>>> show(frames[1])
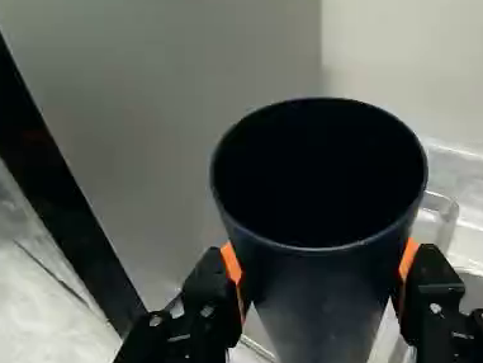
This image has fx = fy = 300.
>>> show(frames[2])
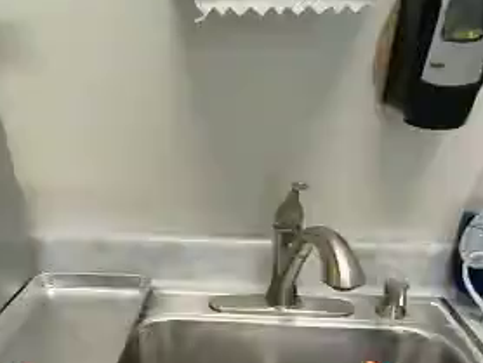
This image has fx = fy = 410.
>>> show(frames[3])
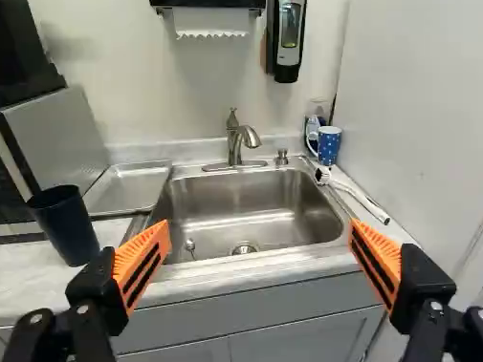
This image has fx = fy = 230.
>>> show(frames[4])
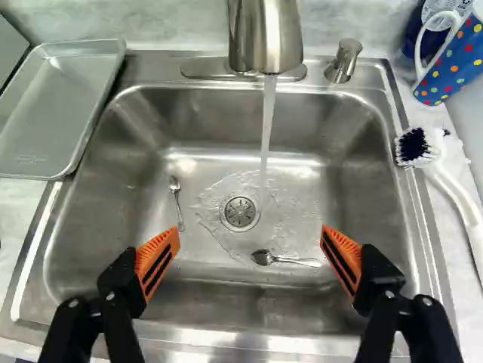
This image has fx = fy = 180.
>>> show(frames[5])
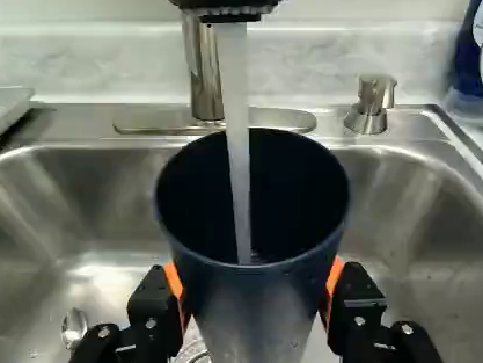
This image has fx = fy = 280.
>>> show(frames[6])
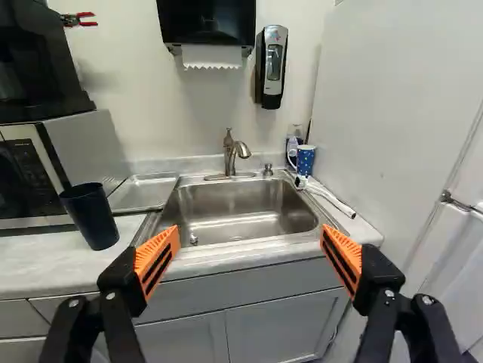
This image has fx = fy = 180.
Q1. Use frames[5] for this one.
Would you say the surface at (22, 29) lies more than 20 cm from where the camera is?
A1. Yes.

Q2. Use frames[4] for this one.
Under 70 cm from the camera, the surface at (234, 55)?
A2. Yes.

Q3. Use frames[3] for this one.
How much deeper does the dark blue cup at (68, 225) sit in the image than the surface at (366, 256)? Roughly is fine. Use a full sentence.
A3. Compared with the surface at (366, 256), the dark blue cup at (68, 225) is farther from the lens by 31 cm.

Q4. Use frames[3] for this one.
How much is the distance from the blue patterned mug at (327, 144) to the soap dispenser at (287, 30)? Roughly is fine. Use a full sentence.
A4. The distance from the blue patterned mug at (327, 144) to the soap dispenser at (287, 30) is 39 cm.

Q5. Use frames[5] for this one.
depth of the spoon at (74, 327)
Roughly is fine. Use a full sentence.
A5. The picture puts the spoon at (74, 327) at a depth of 35 cm.

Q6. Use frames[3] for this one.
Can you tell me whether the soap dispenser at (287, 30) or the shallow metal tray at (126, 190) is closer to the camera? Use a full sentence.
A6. When the soap dispenser at (287, 30) and the shallow metal tray at (126, 190) are compared by distance to the camera, the closer is the soap dispenser.

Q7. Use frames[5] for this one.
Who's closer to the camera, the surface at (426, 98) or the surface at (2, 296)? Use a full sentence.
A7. In the comparison between the surface at (426, 98) and the surface at (2, 296), the closer to the camera is the surface at (2, 296).

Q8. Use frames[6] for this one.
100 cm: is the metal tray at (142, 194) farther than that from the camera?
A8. No.

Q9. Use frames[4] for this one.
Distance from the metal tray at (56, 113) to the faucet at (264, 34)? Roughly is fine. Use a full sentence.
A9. The vector from the faucet at (264, 34) to the metal tray at (56, 113) has a length of 41 cm.

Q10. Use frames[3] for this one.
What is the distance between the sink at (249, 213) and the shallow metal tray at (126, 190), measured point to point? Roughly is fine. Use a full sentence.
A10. Taking depth into account, the sink at (249, 213) and the shallow metal tray at (126, 190) are 43 cm apart.

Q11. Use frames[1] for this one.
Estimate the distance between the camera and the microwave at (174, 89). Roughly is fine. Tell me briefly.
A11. The microwave at (174, 89) sits 25 cm from the camera.

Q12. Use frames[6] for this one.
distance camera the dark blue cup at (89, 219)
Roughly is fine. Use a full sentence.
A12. The estimated depth of the dark blue cup at (89, 219) from the camera is 41 cm.

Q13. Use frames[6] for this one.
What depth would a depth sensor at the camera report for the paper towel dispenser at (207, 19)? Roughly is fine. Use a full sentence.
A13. Along the camera's viewing axis, the paper towel dispenser at (207, 19) is 49 cm out.

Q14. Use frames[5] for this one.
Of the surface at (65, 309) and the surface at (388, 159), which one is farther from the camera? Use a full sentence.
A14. From the camera's viewpoint, the farther of the surface at (388, 159) and the surface at (65, 309) is the surface at (65, 309).

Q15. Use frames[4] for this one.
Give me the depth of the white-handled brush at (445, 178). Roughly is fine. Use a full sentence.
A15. The white-handled brush at (445, 178) has a depth from the camera of 26 cm.

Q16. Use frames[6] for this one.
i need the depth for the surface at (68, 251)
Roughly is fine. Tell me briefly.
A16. The depth of the surface at (68, 251) is 45 cm.

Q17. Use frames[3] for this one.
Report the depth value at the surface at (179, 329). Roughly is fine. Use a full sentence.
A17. From the look of it, the surface at (179, 329) is 50 cm from the camera.

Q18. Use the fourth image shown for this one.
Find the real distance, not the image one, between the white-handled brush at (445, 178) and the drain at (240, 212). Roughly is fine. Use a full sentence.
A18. The segment joining the white-handled brush at (445, 178) and the drain at (240, 212) has a length of 39 cm.

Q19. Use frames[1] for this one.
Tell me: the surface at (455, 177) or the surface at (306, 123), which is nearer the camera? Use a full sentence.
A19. For the surface at (455, 177) versus the surface at (306, 123), closer to the camera is the surface at (306, 123).

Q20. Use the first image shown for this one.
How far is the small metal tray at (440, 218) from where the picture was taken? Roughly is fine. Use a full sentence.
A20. Seen from the camera, the small metal tray at (440, 218) lies at a depth of 36 cm.

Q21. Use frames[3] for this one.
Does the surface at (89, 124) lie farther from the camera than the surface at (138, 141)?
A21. No.

